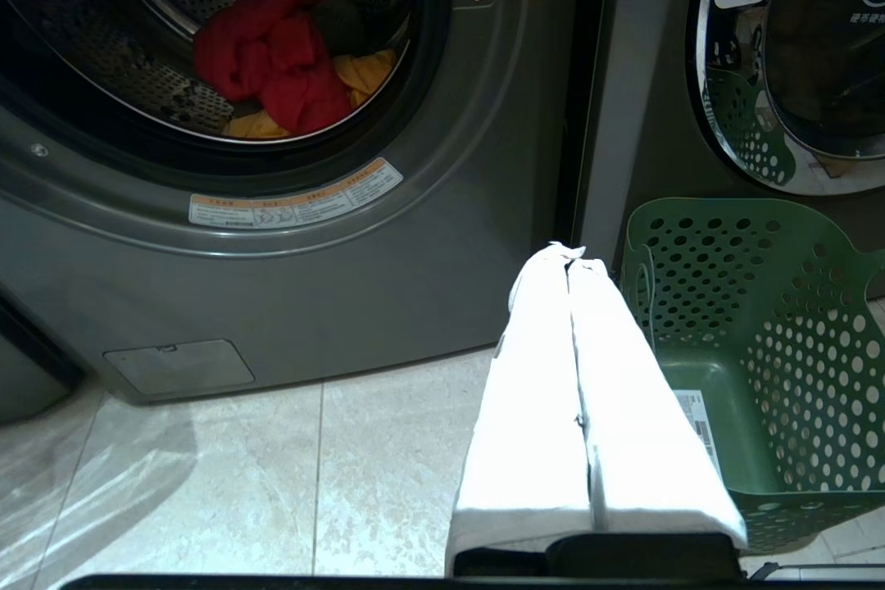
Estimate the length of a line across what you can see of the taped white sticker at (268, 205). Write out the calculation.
Real size ≈ 24.7 cm
Edges: (190, 221), (402, 179)
Size in the image = √((402 - 190)² + (221 - 179)²) = 216 px
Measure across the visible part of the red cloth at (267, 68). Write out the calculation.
Real size ≈ 14.6 cm
Edges: (212, 86), (325, 50)
Size in the image = √((325 - 212)² + (86 - 50)²) = 119 px
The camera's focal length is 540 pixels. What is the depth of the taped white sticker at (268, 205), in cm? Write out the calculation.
Depth = focal length × real size / size in the image = 540 × 24.7 / 216 = 61.8 cm
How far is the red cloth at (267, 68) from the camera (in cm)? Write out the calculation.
Depth = focal length × real size / size in the image = 540 × 14.6 / 119 = 66.3 cm
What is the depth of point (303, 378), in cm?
82.3
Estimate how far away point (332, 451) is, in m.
0.779
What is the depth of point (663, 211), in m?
0.695
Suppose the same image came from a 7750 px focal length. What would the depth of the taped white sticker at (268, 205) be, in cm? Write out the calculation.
Depth = focal length × real size / size in the image = 7750 × 24.7 / 216 = 886.2 cm
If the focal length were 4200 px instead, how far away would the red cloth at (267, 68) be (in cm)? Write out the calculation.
Depth = focal length × real size / size in the image = 4200 × 14.6 / 119 = 515.3 cm
